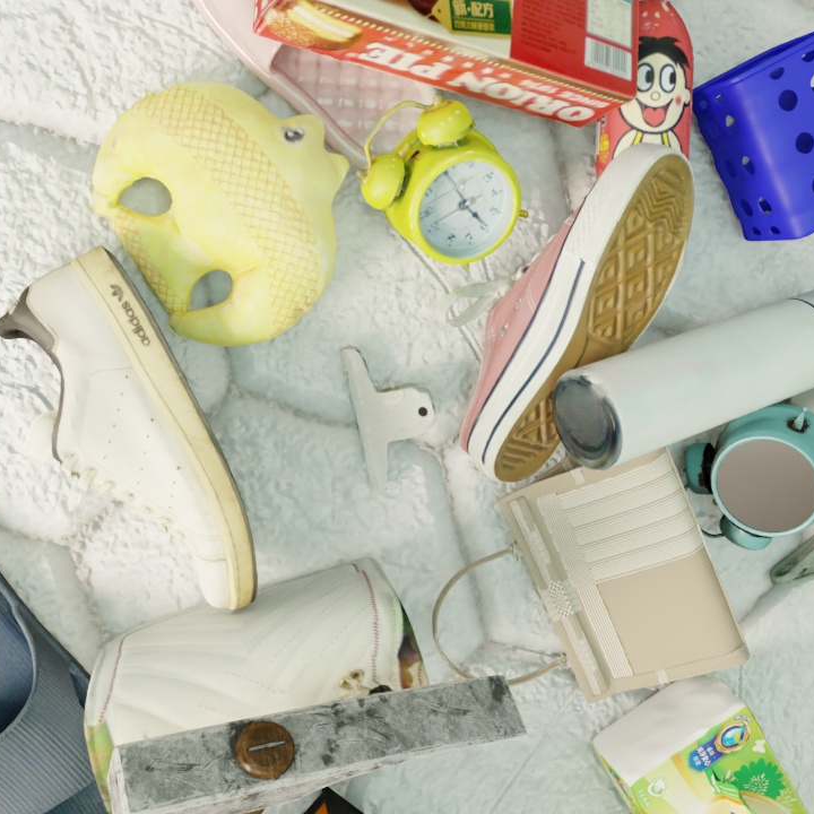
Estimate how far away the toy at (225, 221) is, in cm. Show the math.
Opposite edges: (217, 81), (217, 345)
True size across the view ≈ 16.5 cm
Size in pixels = 345 - 81 = 264 px
Focal length ≈ 1040 px
Depth = focal length × true size / size in pixels = 1040 × 16.5 / 264 = 65.0 cm
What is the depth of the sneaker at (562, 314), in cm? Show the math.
Opposite edges: (686, 160), (468, 453)
True size across the view ≈ 24.0 cm
Size in pixels = √((686 - 468)² + (453 - 160)²) = 365 px
Depth = focal length × true size / size in pixels = 1040 × 24.0 / 365 = 68.4 cm
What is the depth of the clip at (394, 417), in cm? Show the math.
Opposite edges: (350, 346), (383, 487)
True size across the view ≈ 9.7 cm
Size in pixels = √((383 - 350)² + (487 - 346)²) = 145 px
Depth = focal length × true size / size in pixels = 1040 × 9.7 / 145 = 69.6 cm
